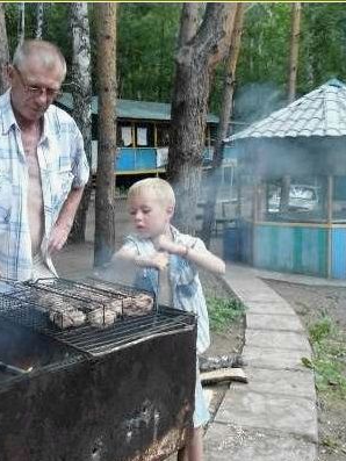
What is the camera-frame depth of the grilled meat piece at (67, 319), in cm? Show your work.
Edges: (50, 320), (86, 314)
Actual size across the view: about 13.7 cm
Size in the image = sqrt((86 - 50)^2 + (320 - 314)^2) = 36 px
Focal length: about 560 px
Distance = focal length * actual size / size in the image = 560 * 13.7 / 36 = 213.1 cm
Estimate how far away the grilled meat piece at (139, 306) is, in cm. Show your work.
Edges: (122, 304), (153, 304)
Actual size across the view: about 13.0 cm
Size in the image = 153 - 122 = 31 px
Distance = focal length * actual size / size in the image = 560 * 13.0 / 31 = 234.8 cm
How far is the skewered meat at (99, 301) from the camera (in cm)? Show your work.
Edges: (71, 289), (122, 308)
Actual size across the view: about 22.9 cm
Size in the image = sqrt((122 - 71)^2 + (308 - 289)^2) = 54 px
Distance = focal length * actual size / size in the image = 560 * 22.9 / 54 = 237.5 cm
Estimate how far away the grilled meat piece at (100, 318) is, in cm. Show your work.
Edges: (87, 317), (117, 317)
Actual size across the view: about 11.5 cm
Size in the image = 117 - 87 = 30 px
Distance = focal length * actual size / size in the image = 560 * 11.5 / 30 = 214.7 cm
